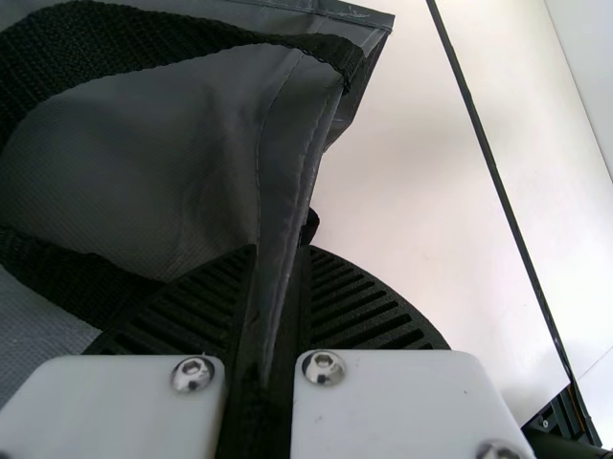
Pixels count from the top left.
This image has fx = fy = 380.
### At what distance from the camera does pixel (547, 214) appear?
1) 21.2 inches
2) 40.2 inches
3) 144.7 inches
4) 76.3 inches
1

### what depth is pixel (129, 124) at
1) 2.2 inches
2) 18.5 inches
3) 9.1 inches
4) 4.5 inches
3

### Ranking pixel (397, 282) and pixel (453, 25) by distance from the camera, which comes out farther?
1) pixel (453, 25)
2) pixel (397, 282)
1

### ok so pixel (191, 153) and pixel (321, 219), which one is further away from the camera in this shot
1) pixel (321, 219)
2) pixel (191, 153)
1

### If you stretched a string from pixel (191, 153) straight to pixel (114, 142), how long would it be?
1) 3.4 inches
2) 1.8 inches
2

